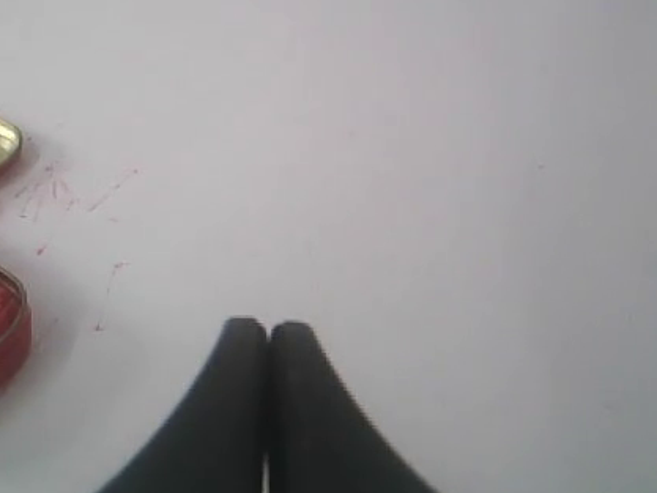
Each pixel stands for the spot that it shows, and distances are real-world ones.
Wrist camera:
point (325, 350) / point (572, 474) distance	22.4cm
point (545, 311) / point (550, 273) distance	2.4cm
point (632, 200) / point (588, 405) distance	13.6cm
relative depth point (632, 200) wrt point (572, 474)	11.4cm
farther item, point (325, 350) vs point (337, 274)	point (337, 274)
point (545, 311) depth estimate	34.9cm
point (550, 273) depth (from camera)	36.6cm
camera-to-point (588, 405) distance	31.4cm
